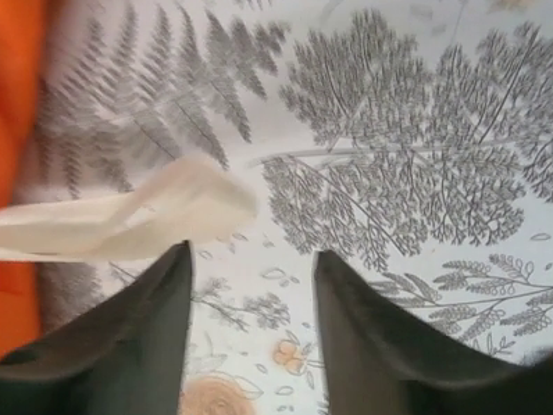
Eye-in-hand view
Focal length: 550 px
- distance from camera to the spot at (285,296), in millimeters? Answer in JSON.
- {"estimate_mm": 256}
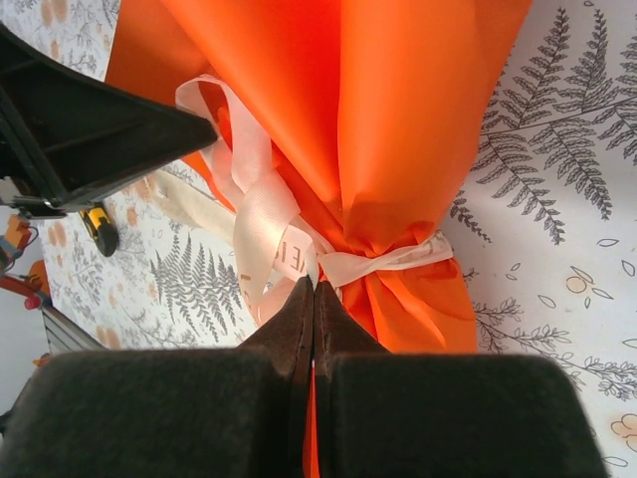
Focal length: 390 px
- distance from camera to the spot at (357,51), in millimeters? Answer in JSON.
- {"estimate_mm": 128}
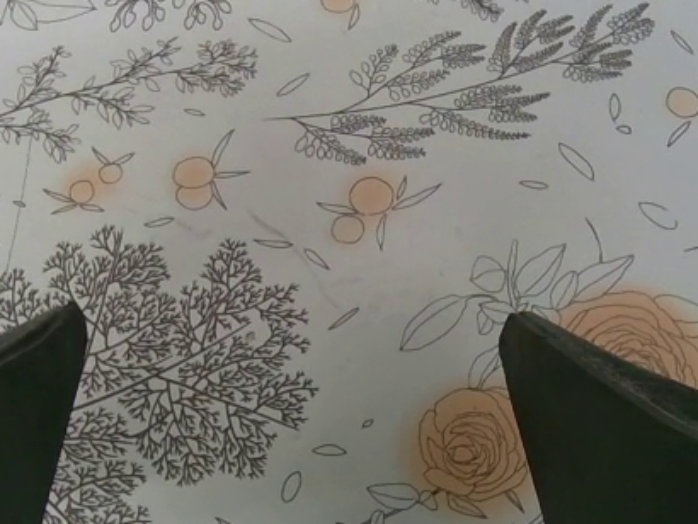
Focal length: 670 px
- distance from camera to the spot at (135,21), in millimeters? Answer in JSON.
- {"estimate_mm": 186}
